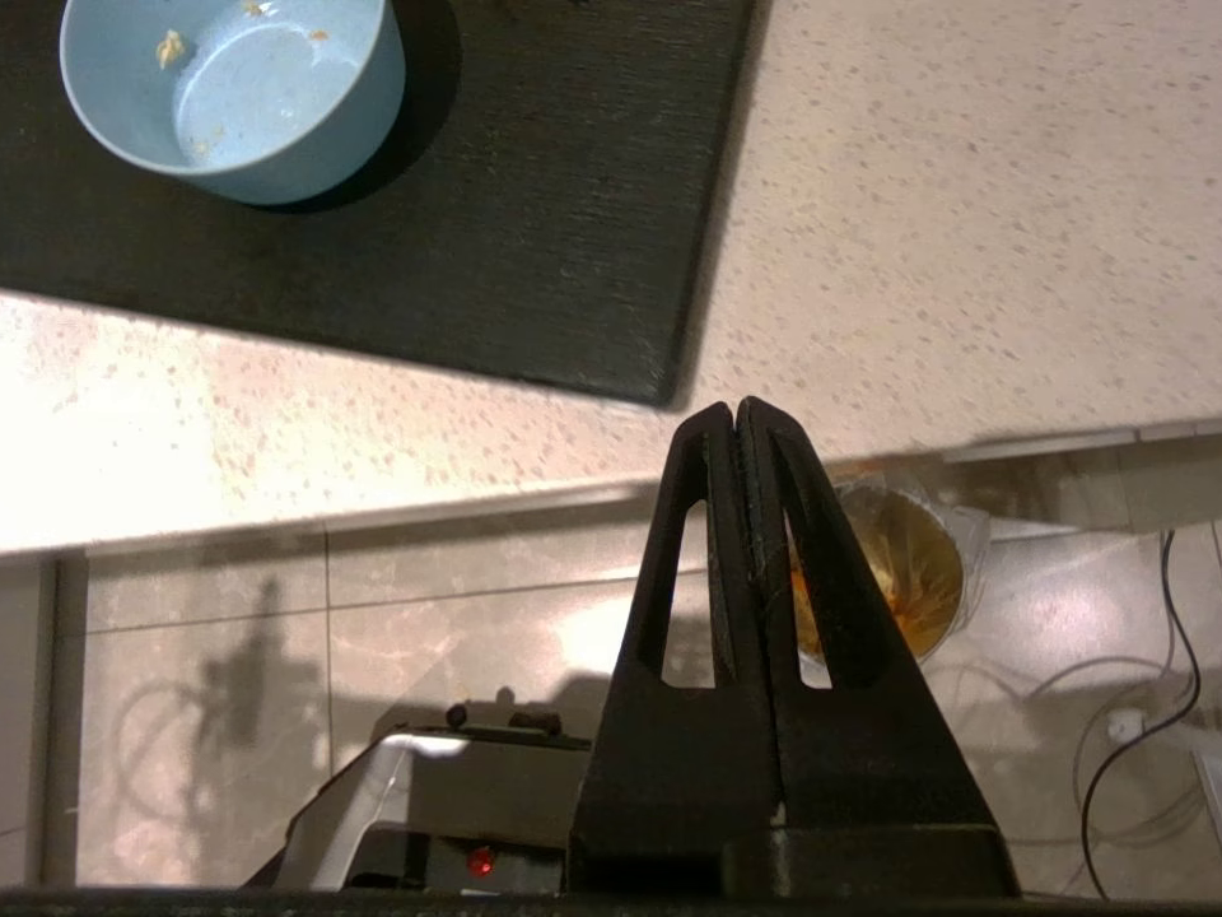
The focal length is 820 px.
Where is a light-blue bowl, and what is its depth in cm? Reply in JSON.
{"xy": [236, 93], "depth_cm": 34.3}
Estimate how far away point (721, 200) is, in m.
0.320
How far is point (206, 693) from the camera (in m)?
1.181
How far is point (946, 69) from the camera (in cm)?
31.9
